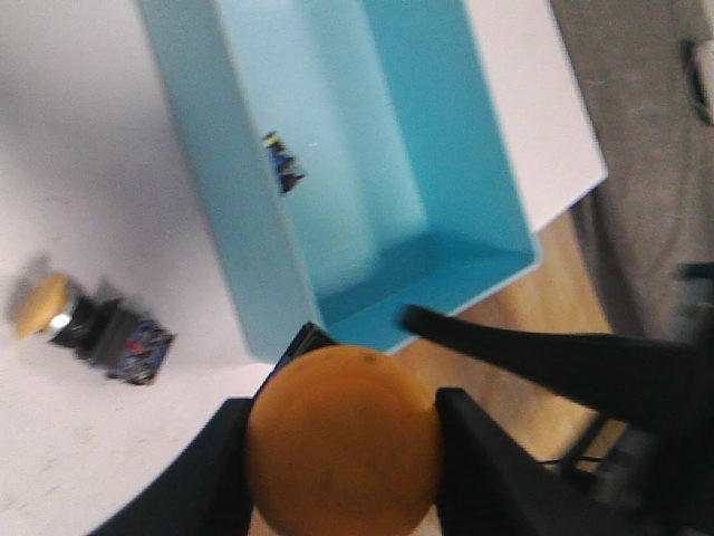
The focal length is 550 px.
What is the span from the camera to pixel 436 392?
0.326 feet

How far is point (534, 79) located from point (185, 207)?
497 millimetres

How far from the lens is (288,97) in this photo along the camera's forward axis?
17.08 inches

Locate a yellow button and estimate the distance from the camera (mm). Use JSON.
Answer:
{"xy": [344, 441], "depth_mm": 86}

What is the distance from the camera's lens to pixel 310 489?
3.32 inches

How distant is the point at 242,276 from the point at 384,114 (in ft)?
0.717

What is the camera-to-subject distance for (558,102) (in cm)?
71.9

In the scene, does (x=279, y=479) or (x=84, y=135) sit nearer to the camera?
(x=279, y=479)

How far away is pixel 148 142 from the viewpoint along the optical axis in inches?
14.24

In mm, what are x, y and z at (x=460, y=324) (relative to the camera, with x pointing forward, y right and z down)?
(160, 30, 24)

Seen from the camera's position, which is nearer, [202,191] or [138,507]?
[138,507]

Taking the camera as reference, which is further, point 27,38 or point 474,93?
point 474,93

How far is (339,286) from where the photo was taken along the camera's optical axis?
1.462 ft

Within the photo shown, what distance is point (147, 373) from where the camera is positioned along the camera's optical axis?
0.318m

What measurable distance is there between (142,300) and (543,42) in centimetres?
60.1

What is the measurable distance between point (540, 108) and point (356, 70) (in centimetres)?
30.9

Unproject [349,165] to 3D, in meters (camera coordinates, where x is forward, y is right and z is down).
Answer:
(0.468, -0.007, -0.067)

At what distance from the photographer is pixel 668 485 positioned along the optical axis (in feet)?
0.480
